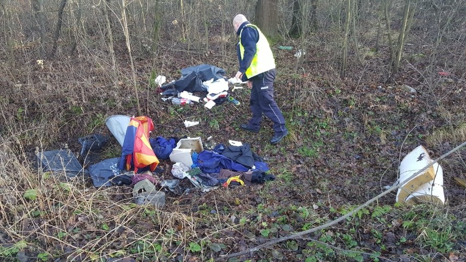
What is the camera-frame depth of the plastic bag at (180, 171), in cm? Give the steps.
Opposite edges: (171, 170), (189, 170)
Physical size parallel to the image plane ≈ 27.3 cm
Size in pixels = 189 − 171 = 18 px
Focal length ≈ 330 px
Distance from the camera = focal length × physical size ÷ size in pixels = 330 × 27.3 ÷ 18 = 500.5 cm
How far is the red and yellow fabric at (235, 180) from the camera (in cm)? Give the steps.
Opposite edges: (222, 184), (244, 182)
Physical size parallel to the image plane ≈ 31.8 cm
Size in pixels = √((244 − 222)² + (184 − 182)²) = 22 px
Distance from the camera = focal length × physical size ÷ size in pixels = 330 × 31.8 ÷ 22 = 477.0 cm
